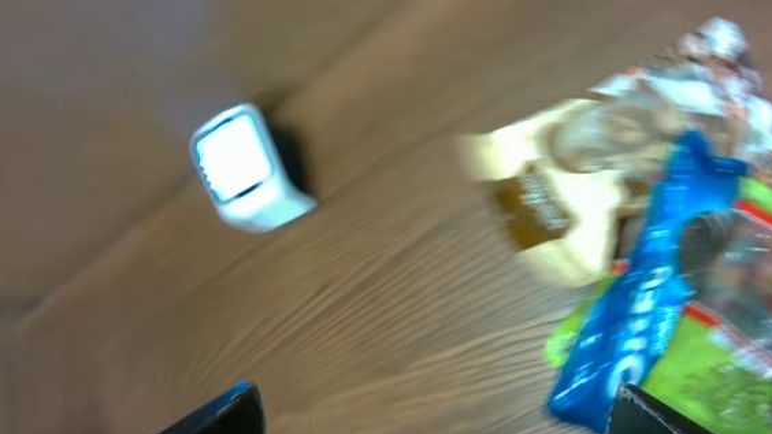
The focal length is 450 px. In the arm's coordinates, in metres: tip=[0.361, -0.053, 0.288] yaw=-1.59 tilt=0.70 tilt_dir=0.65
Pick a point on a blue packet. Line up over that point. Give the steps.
Blue packet: pixel (624, 337)
Where the gripper would land: (591, 330)
Offset right in the picture ≈ 0.020 m
Offset up in the picture ≈ -0.004 m
Picture right, in the arm's axes = (cos(yaw), sin(yaw)) = (cos(-1.59), sin(-1.59)) = (-0.019, -1.000)
Picture up, in the arm's axes = (-sin(yaw), cos(yaw)) = (1.000, -0.019)
Move = offset right * picture right + offset up * picture up = 0.020 * (-0.019, -1.000) + (-0.004) * (1.000, -0.019) = (-0.004, -0.020) m
New position = tip + move = (0.361, -0.053) + (-0.004, -0.020) = (0.357, -0.073) m
Distance to move = sqrt((-0.004)^2 + (-0.020)^2) = 0.02040 m
Already lined up (within 0.02 m)? 0.02040 >= 0.02, so no
